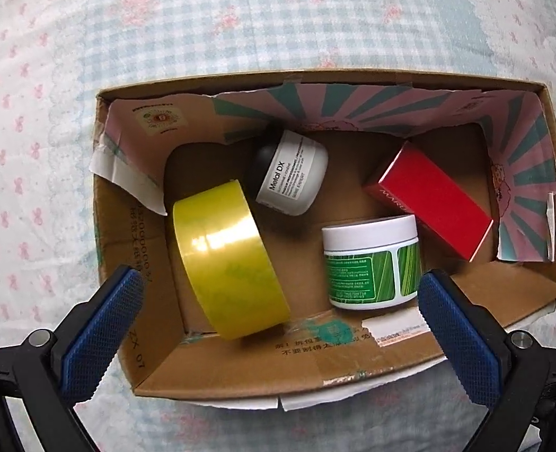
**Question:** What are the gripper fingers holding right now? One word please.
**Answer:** Nothing

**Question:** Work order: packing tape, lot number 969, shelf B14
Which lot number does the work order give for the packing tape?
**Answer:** The work order gives lot number 969 for the packing tape.

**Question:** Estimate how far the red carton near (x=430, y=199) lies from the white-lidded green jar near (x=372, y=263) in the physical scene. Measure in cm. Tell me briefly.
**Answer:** That's roughly 6.9cm.

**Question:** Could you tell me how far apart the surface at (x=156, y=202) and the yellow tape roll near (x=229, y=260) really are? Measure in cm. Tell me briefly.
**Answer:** I'd say 8.6cm.

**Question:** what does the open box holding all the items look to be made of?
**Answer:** Brown cardboard

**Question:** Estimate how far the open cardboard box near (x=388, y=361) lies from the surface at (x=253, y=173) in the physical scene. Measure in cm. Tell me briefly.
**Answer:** It's about 14.7cm.

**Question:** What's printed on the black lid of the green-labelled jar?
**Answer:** The lid on the green-labelled jar is white, not black.

